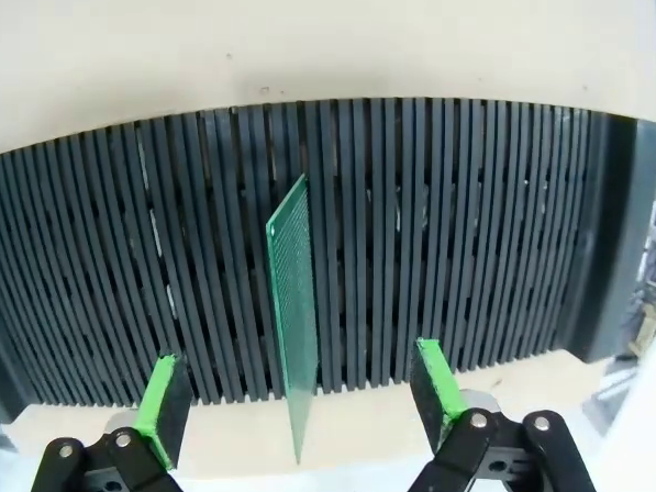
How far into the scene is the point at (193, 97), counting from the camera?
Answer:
The camera is 188mm from the point at (193, 97).
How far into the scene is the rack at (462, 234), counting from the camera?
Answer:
The camera is 213mm from the rack at (462, 234).
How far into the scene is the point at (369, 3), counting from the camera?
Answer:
The camera is 181mm from the point at (369, 3).
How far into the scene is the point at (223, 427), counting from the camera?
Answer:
The camera is 269mm from the point at (223, 427).
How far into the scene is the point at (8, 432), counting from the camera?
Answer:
The camera is 255mm from the point at (8, 432).
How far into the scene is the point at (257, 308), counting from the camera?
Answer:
The camera is 220mm from the point at (257, 308).
